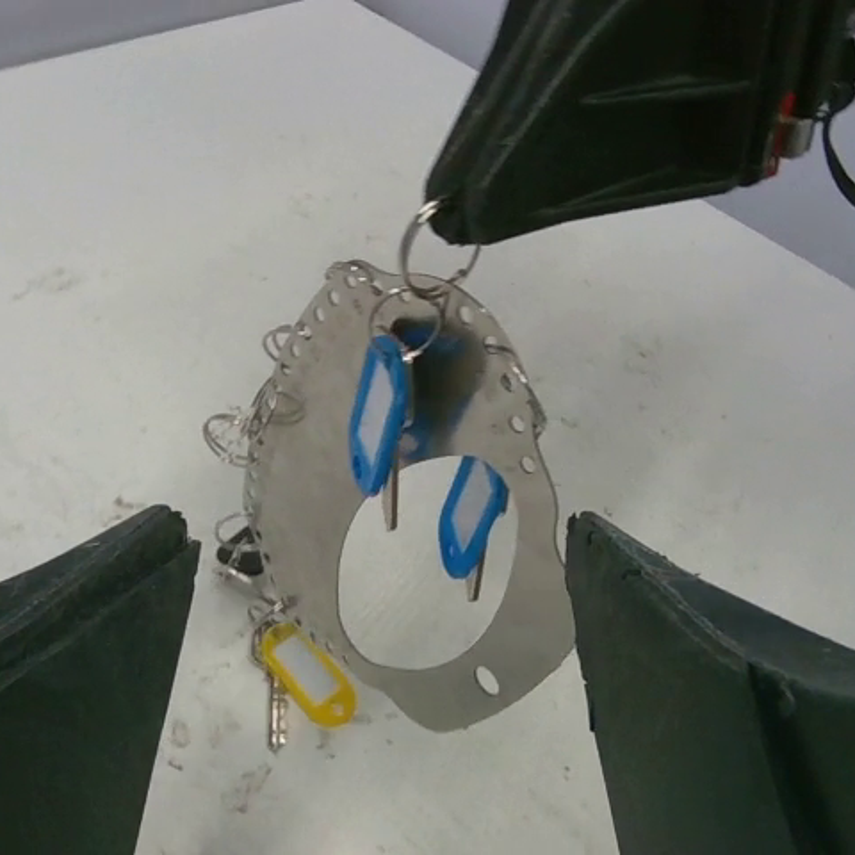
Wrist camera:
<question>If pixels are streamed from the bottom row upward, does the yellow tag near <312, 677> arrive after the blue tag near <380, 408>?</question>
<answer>no</answer>
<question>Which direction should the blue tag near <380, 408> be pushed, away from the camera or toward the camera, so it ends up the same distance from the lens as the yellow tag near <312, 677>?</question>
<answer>away from the camera</answer>
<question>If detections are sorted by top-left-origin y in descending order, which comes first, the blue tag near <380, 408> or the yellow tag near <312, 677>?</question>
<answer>the yellow tag</answer>
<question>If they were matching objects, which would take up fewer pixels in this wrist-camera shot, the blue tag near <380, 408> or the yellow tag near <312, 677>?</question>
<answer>the yellow tag</answer>
